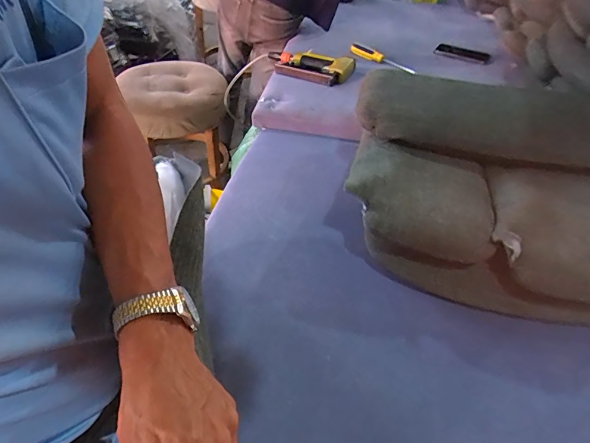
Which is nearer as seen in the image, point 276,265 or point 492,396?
point 492,396

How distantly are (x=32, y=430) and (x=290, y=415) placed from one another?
290mm

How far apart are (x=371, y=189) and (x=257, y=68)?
1.123 metres

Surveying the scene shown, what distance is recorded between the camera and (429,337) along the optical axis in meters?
0.565

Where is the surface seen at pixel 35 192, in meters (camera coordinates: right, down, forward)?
(-0.160, -0.018, 0.219)

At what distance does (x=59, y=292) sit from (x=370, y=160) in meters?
0.511

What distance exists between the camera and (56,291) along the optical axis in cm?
26.9

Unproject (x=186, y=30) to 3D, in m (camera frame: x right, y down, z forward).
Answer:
(-0.753, -1.319, 2.525)

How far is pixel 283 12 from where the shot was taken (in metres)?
1.185

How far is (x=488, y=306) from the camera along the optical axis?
0.594 m

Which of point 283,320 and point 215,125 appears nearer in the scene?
point 283,320

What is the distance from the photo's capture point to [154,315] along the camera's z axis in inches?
10.46

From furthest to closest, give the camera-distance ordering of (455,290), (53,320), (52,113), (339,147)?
1. (339,147)
2. (455,290)
3. (53,320)
4. (52,113)

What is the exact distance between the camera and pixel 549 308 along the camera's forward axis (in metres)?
0.557

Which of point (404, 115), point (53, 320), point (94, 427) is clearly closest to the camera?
point (53, 320)

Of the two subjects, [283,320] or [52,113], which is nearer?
[52,113]

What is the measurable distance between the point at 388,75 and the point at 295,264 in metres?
0.436

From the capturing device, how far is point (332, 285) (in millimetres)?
621

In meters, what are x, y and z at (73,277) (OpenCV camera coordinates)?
(-0.177, 0.044, 0.285)

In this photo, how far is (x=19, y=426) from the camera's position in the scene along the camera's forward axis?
276 millimetres

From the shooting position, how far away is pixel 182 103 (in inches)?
54.01

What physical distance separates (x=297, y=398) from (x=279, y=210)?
357 mm

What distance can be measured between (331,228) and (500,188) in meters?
0.289
